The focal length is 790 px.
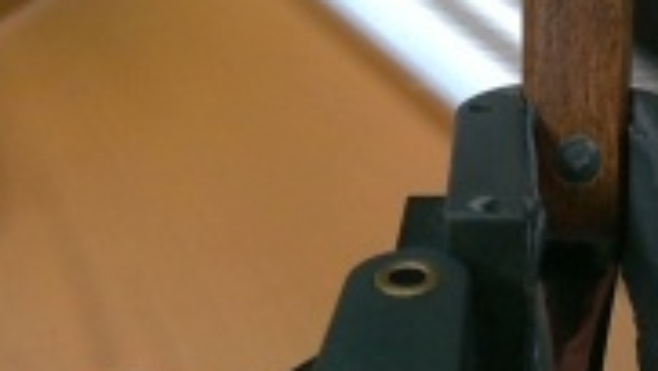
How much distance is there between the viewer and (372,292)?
0.068m

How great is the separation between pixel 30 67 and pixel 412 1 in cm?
16.2

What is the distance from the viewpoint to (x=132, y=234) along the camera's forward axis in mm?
292

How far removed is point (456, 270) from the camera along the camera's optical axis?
0.229ft

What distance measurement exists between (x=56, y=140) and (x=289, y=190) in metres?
0.104

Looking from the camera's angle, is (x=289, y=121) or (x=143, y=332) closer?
(x=143, y=332)

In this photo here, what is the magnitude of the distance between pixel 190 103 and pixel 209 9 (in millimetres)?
49

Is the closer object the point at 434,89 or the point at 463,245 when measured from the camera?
the point at 463,245

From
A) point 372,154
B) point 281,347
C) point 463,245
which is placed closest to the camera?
point 463,245

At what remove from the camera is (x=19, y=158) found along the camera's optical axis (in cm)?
33.0

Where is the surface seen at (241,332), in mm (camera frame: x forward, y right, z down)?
(258, -25, 44)

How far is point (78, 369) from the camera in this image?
272 millimetres

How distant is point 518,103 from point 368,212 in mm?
178

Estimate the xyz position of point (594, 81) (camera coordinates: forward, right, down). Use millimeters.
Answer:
(81, 28, -11)

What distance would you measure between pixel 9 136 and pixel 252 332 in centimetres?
14.4

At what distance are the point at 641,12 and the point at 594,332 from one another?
7.81 inches

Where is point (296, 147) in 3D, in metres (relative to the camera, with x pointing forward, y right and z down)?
(0.288, -0.010, -0.014)

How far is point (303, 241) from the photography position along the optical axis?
26.7 cm

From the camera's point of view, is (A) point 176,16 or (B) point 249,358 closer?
(B) point 249,358

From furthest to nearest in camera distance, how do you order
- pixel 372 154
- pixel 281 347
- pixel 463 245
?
pixel 372 154 > pixel 281 347 > pixel 463 245

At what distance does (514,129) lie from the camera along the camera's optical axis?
8.3 cm

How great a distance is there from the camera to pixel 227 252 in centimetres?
27.5

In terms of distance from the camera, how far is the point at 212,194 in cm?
29.0
